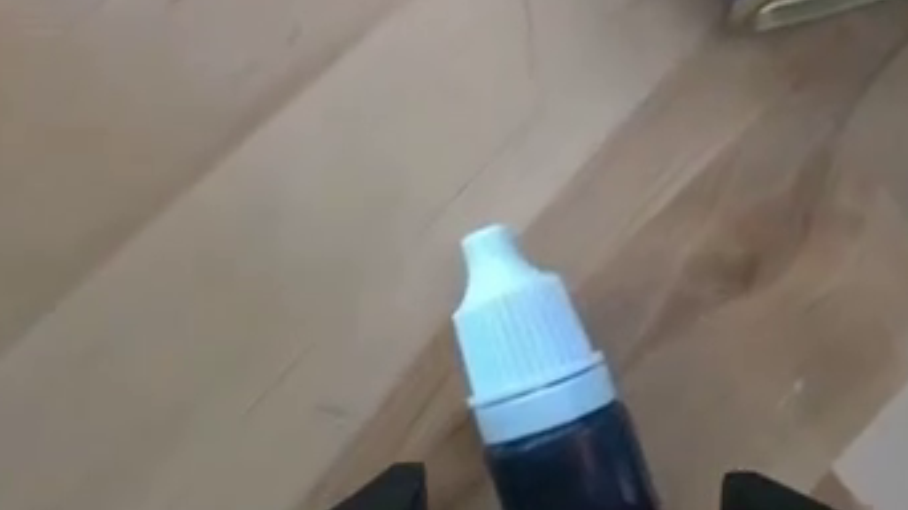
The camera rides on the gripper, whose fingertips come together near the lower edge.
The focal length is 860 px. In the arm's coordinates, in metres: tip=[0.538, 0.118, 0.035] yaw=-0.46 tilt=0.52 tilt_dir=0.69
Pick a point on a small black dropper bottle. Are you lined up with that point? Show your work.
Small black dropper bottle: pixel (564, 460)
Spot straight below the gripper: (578, 503)
Error right in the image ~ -0.004 m
Error up in the image ~ 0.004 m
Image right, in the arm's axes = (cos(yaw), sin(yaw)) = (cos(-0.46), sin(-0.46)) = (0.896, -0.444)
Image up, in the arm's axes = (-sin(yaw), cos(yaw)) = (0.444, 0.896)
Move = error right * image right + error up * image up = -0.004 * (0.896, -0.444) + 0.004 * (0.444, 0.896) = (-0.002, 0.005) m
Goal = tip + move = (0.538, 0.118) + (-0.002, 0.005) = (0.536, 0.123) m
Length of the move = sqrt((-0.002)**2 + 0.005**2) = 0.005 m
Lined up (within 0.02 m)? 0.005 < 0.02, so yes
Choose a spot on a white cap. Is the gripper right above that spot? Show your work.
White cap: pixel (540, 386)
Spot straight below the gripper: (578, 503)
Error right in the image ~ -0.007 m
Error up in the image ~ 0.013 m
Image right, in the arm's axes = (cos(yaw), sin(yaw)) = (cos(-0.46), sin(-0.46)) = (0.896, -0.444)
Image up, in the arm's axes = (-sin(yaw), cos(yaw)) = (0.444, 0.896)
Move = error right * image right + error up * image up = -0.007 * (0.896, -0.444) + 0.013 * (0.444, 0.896) = (-0.001, 0.015) m
Goal = tip + move = (0.538, 0.118) + (-0.001, 0.015) = (0.537, 0.133) m
Length of the move = sqrt((-0.001)**2 + 0.015**2) = 0.015 m
Lined up (within 0.02 m)? 0.015 < 0.02, so yes
